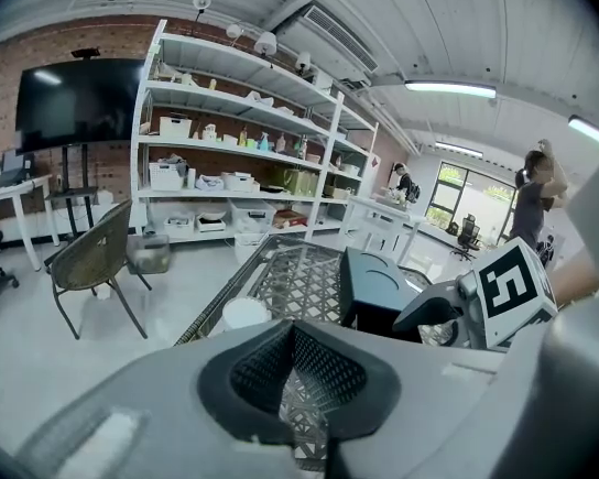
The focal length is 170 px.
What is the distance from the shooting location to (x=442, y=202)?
4.762m

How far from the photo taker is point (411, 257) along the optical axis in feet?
9.017

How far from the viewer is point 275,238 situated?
0.585 meters

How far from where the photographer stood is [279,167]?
2076mm

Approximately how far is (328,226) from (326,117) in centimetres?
174.6

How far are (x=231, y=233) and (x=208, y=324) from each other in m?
1.449

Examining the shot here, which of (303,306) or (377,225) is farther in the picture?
(377,225)

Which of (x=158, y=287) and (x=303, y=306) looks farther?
(x=158, y=287)

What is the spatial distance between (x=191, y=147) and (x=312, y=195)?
5.047 ft

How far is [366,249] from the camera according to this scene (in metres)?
2.171

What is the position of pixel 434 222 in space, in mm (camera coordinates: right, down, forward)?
(4766, -580, 5041)

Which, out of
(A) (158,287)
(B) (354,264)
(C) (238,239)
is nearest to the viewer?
(B) (354,264)

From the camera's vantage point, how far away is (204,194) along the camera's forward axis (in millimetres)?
1266

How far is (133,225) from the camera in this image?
1353mm

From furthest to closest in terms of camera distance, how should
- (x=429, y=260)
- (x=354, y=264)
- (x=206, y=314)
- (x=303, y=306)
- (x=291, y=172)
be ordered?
(x=429, y=260) > (x=291, y=172) > (x=354, y=264) > (x=303, y=306) > (x=206, y=314)

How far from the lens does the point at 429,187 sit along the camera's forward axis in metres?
4.846

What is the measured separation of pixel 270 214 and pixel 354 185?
72.00 inches

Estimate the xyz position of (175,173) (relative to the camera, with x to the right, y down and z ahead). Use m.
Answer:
(-0.916, -0.498, 1.010)

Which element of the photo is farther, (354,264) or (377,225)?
(377,225)

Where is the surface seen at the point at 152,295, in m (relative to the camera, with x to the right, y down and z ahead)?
(-1.004, 0.390, 0.875)

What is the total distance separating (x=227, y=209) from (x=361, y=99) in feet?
9.676

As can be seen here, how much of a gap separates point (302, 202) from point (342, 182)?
883 millimetres

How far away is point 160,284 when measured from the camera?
38.58 inches
